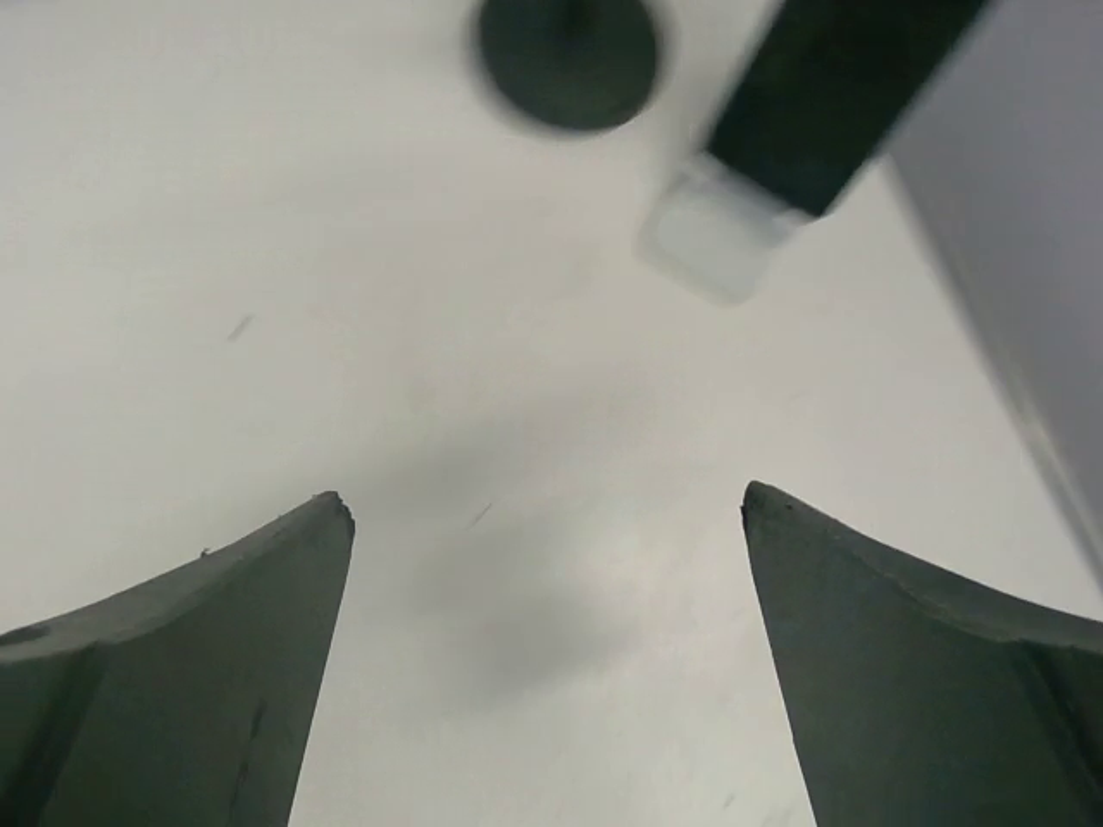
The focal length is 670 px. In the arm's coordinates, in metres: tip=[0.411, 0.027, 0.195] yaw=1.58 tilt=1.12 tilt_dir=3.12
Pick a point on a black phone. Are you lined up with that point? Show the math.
Black phone: at (828, 87)
Going straight down, the gripper lands at: (528, 545)
Offset right in the image ≈ 0.132 m
Offset up in the image ≈ 0.200 m
Image right, in the arm's axes = (cos(yaw), sin(yaw)) = (cos(1.58), sin(1.58)) = (-0.009, 1.000)
Image up, in the arm's axes = (-sin(yaw), cos(yaw)) = (-1.000, -0.009)
Move = offset right × image right + offset up × image up = 0.132 × (-0.009, 1.000) + 0.200 × (-1.000, -0.009) = (-0.201, 0.130) m
New position = tip + move = (0.411, 0.027) + (-0.201, 0.130) = (0.210, 0.157) m
Length of the move = √((-0.201)² + 0.130²) = 0.239 m
Lined up (within 0.02 m)? 0.239 ≥ 0.02, so no
